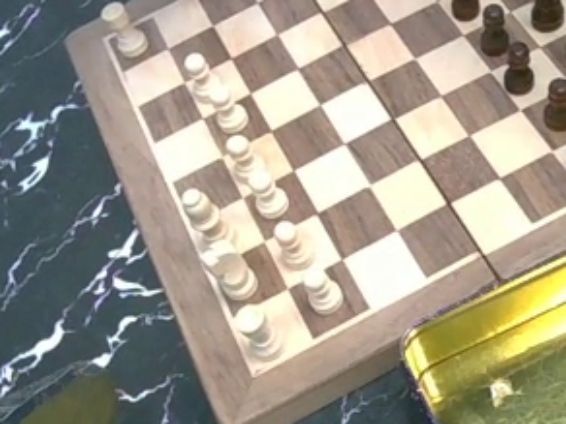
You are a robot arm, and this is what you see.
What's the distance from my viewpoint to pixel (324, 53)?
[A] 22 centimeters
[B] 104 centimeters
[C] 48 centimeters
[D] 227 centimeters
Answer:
[C]
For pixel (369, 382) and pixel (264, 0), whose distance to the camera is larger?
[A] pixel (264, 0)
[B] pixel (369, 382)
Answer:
[A]
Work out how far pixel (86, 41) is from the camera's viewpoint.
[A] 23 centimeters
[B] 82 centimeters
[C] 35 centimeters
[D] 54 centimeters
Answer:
[D]
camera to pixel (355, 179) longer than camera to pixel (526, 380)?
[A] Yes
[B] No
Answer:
[A]
